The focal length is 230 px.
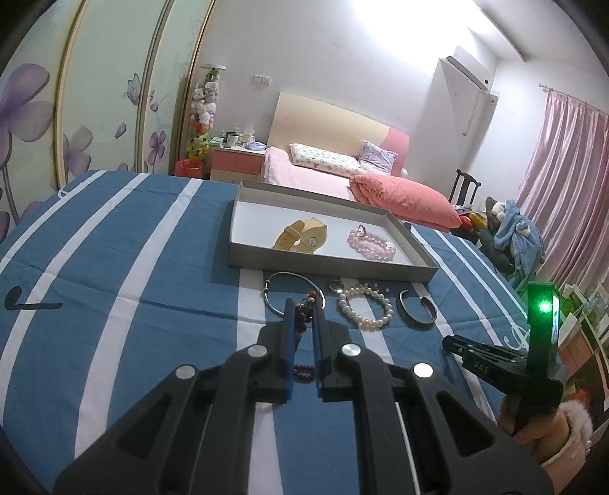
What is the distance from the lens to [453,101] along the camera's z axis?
2010mm

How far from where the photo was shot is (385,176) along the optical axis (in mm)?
1459

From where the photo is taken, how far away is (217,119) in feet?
6.095

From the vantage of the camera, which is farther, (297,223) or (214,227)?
(214,227)

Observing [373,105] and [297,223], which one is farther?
[373,105]

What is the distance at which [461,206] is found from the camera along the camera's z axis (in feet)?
7.238

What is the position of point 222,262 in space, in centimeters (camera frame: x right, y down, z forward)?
(-9.7, 1.7, 26.9)

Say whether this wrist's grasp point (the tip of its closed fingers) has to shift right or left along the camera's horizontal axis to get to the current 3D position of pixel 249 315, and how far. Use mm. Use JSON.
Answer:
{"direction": "left", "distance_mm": 53}

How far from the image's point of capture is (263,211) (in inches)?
15.82

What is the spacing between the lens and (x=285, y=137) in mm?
2028

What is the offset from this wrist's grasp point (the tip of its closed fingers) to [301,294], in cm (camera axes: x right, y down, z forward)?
(-0.3, 1.8, 13.2)

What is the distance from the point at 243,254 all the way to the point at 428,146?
289.2 centimetres

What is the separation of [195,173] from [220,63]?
3.577 ft

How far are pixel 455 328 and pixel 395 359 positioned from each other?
14.1 cm

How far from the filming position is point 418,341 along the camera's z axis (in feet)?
0.804

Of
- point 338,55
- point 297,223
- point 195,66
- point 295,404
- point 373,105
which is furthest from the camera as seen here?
point 373,105

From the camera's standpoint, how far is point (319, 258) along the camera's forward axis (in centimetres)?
28.0

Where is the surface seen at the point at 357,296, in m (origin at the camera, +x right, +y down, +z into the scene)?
(0.069, 0.060, 0.288)

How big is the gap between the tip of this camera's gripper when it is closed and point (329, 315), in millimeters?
128

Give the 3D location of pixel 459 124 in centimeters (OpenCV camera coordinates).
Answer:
(200.3, -159.2, 219.8)

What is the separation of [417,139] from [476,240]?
52.44 inches

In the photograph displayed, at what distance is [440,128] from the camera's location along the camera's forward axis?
221.8 centimetres

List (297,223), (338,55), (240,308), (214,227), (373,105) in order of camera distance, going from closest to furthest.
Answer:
(240,308) < (297,223) < (214,227) < (338,55) < (373,105)

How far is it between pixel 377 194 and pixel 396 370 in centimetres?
138.7

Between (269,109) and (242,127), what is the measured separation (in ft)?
1.011

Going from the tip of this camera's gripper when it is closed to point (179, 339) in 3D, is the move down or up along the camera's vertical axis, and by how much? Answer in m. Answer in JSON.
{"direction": "down", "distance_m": 0.044}

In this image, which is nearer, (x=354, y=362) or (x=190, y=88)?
(x=354, y=362)
